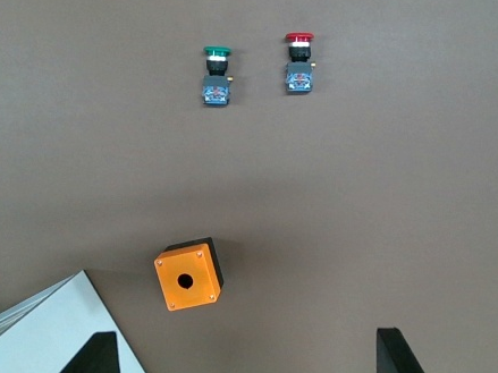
1. 20 centimeters of clearance, enough for the orange box?
yes
2. What's the depth of the orange box in this frame?
61.1 centimeters
